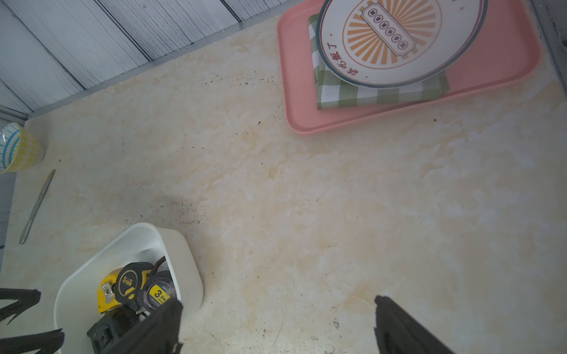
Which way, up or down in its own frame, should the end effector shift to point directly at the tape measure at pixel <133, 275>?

down

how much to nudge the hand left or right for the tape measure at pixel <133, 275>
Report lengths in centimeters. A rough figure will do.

24 cm to the left

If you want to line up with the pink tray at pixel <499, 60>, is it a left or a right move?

right

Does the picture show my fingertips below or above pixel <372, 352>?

above

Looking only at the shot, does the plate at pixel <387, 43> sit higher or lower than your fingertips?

higher

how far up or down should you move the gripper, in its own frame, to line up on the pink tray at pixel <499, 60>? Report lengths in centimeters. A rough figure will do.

11 cm up

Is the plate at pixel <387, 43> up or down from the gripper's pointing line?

up

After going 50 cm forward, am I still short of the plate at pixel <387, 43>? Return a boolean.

false

